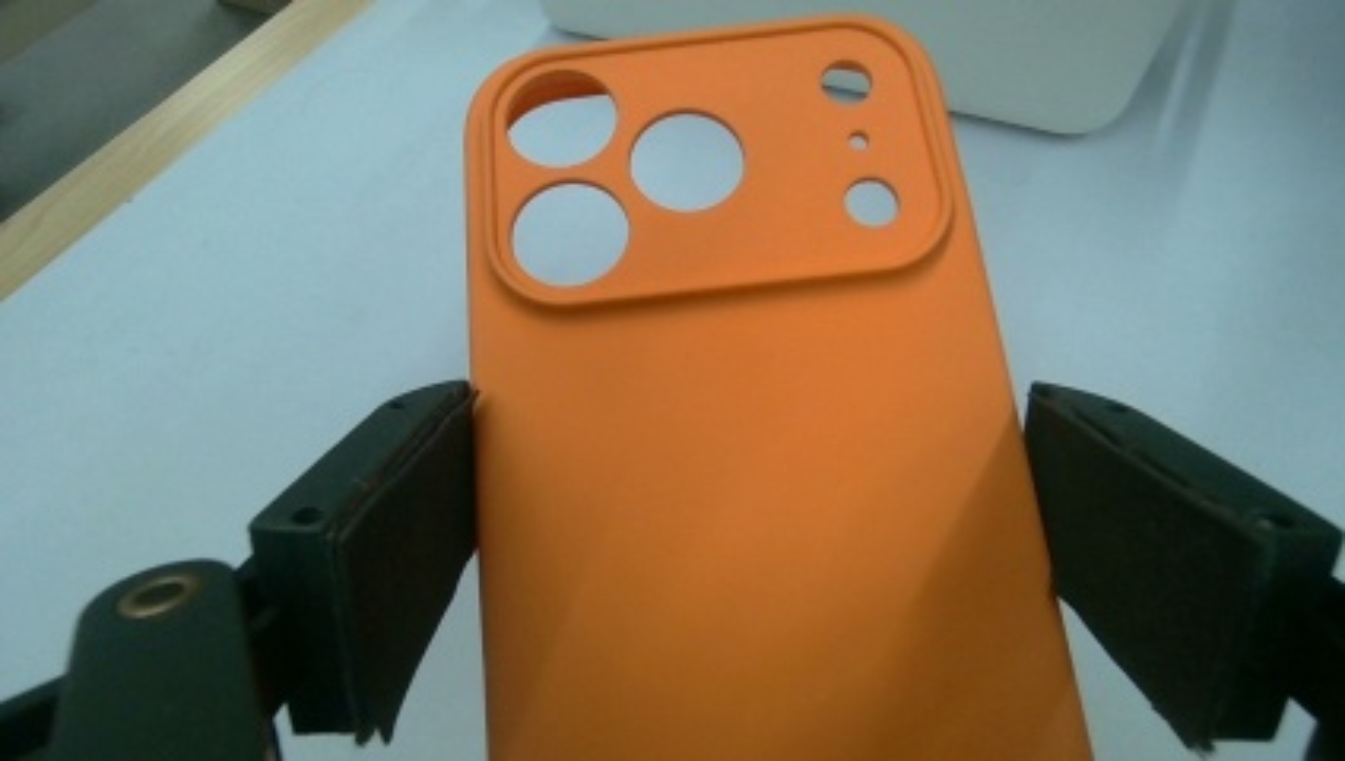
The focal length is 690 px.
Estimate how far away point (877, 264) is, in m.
0.09
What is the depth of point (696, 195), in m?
0.27
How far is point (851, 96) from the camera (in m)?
0.28
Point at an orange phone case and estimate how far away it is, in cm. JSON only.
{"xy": [769, 594], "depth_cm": 8.1}
